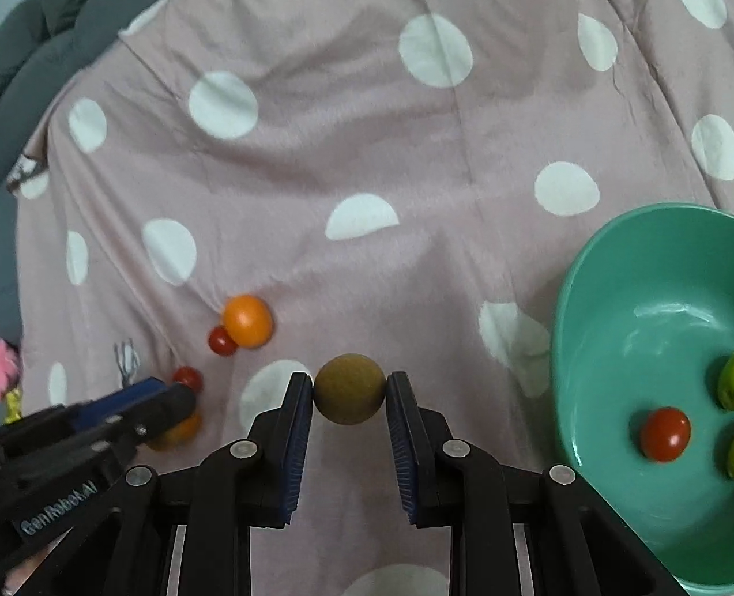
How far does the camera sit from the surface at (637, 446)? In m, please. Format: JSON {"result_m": 0.143}
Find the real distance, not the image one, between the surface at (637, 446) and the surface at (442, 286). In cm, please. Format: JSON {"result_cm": 16.7}
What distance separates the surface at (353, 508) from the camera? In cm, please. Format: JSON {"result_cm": 18.2}
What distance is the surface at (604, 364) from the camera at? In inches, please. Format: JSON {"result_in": 7.0}
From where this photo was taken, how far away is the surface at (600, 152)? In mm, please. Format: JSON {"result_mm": 281}
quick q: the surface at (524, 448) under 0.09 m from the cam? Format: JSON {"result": false}
